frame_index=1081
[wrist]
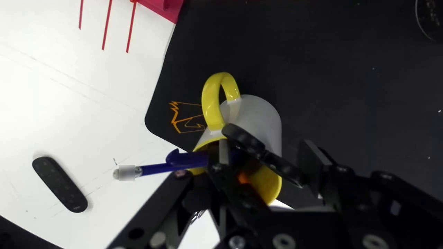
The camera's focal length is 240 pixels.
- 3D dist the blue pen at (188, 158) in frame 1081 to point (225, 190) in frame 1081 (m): 0.08
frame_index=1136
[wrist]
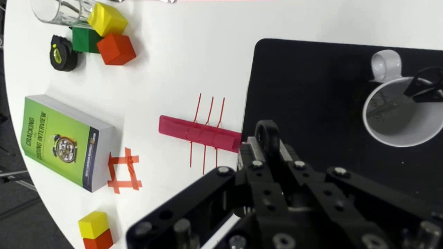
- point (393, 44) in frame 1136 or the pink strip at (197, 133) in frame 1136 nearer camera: point (393, 44) in frame 1136
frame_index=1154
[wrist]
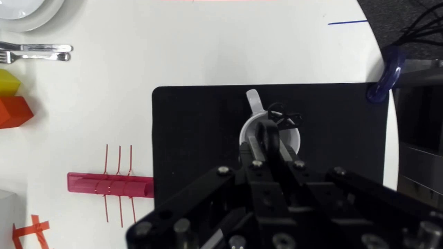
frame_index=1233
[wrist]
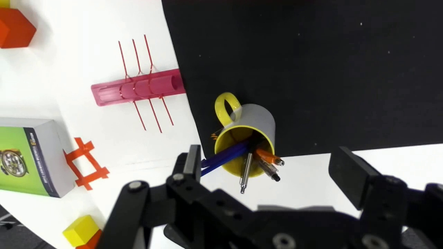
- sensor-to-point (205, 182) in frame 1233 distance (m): 0.48
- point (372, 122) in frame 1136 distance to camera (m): 0.39
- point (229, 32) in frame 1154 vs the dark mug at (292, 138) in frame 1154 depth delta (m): 0.07
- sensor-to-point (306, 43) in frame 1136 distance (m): 0.41
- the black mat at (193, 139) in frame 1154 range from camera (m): 0.46
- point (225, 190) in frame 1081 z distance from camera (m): 0.10
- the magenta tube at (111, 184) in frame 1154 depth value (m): 0.47
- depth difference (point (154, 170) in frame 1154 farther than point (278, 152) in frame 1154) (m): 0.33
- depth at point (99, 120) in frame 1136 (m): 0.60
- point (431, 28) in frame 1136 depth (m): 0.35
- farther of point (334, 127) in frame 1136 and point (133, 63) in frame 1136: point (133, 63) in frame 1136
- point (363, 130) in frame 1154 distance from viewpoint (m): 0.42
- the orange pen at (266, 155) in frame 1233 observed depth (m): 0.32
